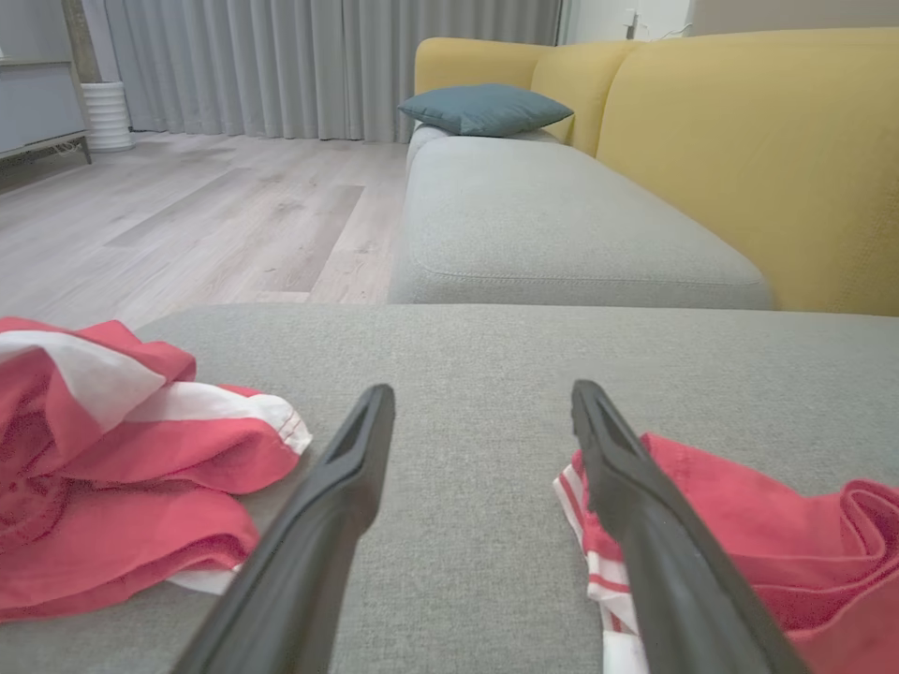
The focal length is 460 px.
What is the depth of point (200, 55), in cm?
304.4
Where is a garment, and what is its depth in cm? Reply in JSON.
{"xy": [857, 558], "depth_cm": 14.6}
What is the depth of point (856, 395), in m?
0.330
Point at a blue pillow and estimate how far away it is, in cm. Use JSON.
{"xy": [494, 110], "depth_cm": 154.8}
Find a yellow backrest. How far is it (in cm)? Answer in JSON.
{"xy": [865, 148], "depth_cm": 56.9}
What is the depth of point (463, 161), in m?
1.094
